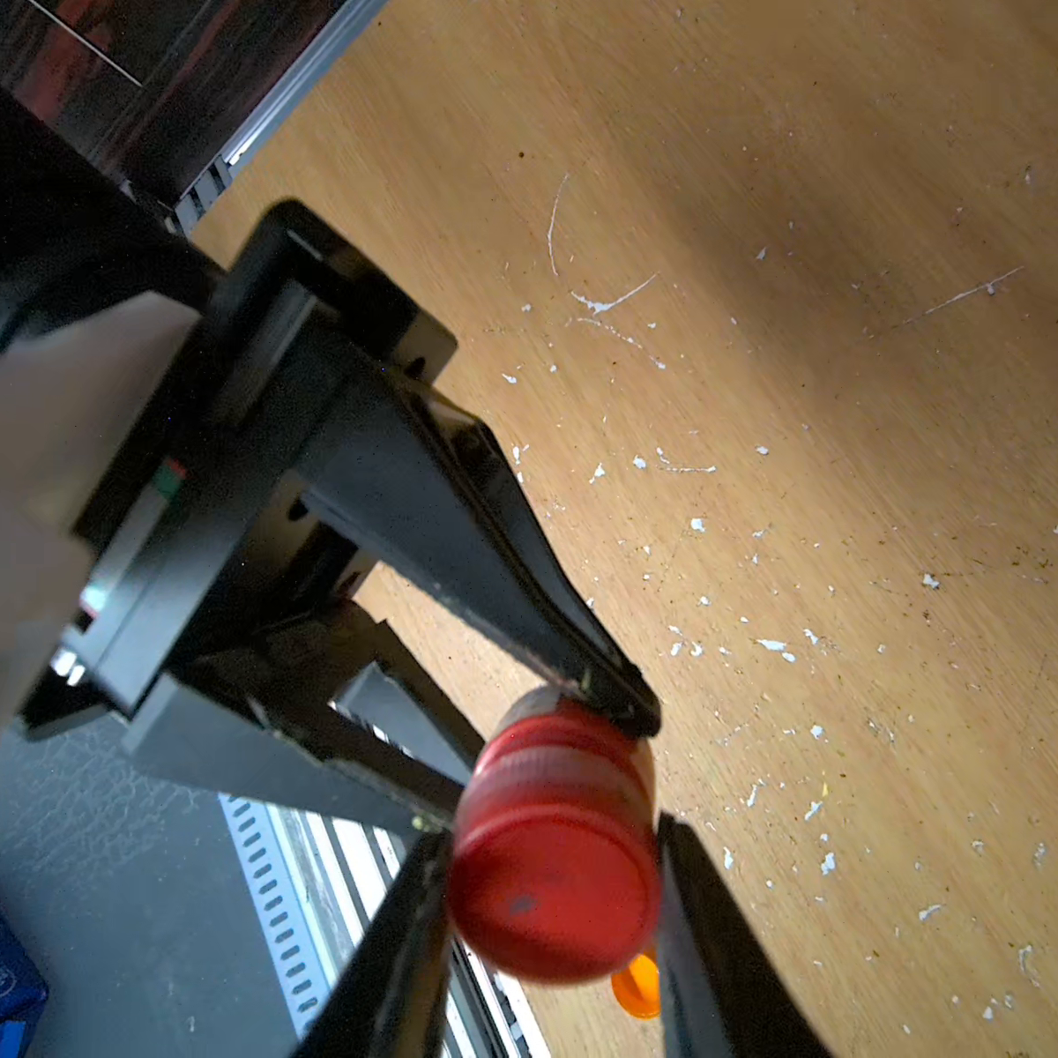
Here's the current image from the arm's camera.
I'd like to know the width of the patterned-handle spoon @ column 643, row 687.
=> This image doesn't seem to have a patterned-handle spoon in it.
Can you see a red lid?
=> Yes.
